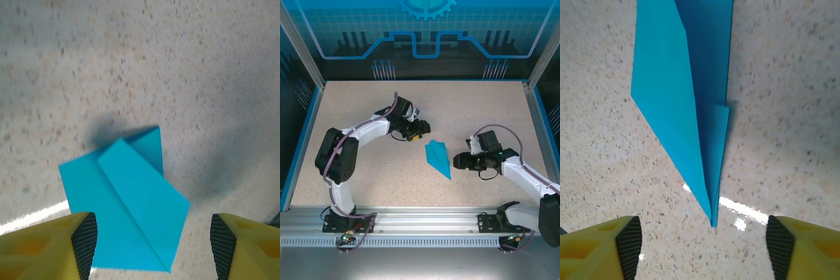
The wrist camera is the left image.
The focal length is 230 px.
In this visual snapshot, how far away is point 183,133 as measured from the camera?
0.762 ft

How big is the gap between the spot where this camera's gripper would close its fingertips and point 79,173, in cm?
8.7

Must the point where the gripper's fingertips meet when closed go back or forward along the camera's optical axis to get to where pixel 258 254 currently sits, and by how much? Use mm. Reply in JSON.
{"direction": "back", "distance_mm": 35}

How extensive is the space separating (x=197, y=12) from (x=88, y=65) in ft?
0.400

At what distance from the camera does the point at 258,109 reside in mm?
338

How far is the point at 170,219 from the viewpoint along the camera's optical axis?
0.673ft

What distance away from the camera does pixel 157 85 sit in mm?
195

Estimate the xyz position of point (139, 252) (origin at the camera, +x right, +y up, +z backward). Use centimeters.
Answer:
(-0.1, -10.8, -21.8)

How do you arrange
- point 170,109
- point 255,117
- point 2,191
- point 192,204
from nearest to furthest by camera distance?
point 2,191 → point 170,109 → point 192,204 → point 255,117

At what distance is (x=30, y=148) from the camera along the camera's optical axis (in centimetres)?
14.0

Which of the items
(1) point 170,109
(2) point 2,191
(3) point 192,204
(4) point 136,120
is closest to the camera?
(2) point 2,191

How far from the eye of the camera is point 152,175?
0.577ft

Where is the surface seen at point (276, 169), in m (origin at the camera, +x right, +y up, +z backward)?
(0.289, -0.061, -0.465)

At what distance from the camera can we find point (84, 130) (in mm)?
161

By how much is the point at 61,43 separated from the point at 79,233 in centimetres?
11.1

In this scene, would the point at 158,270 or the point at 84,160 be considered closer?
the point at 84,160

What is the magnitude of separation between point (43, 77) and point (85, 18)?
46 millimetres

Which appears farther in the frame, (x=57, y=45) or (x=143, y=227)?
(x=143, y=227)

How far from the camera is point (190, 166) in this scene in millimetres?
255

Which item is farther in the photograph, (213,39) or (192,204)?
(192,204)

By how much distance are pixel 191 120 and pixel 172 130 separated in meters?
0.030

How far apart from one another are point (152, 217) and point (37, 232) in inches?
5.42

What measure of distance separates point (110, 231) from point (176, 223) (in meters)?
0.062

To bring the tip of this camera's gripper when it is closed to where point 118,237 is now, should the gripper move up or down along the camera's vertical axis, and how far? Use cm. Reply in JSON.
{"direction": "down", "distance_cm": 5.1}

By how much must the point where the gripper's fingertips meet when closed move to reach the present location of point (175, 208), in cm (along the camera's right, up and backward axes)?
(2.6, -2.7, -10.7)

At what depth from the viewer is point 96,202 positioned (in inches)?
6.95

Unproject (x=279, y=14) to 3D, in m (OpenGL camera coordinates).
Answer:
(0.202, 0.181, -0.315)
